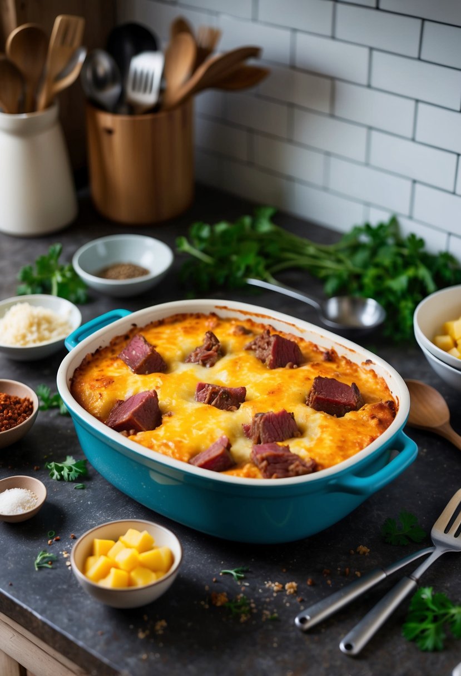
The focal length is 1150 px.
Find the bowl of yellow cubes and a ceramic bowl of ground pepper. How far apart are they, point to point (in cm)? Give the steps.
Bowl of yellow cubes: pixel (127, 562), depth: about 91.5 cm
Ceramic bowl of ground pepper: pixel (122, 263), depth: about 135.1 cm
Gap across the image: about 26.8 cm
Depth gap = 135.1 - 91.5 = 43.6 cm
Total distance = sqrt(gap across the image^2 + depth gap^2) = sqrt(26.8^2 + 43.6^2) = 51.2 cm
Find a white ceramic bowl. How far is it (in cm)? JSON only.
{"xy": [127, 592], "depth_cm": 90.0}
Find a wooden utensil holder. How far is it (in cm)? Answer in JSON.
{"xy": [140, 163], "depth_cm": 139.7}
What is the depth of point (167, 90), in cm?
140.7
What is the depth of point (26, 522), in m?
1.021
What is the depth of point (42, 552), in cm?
98.9
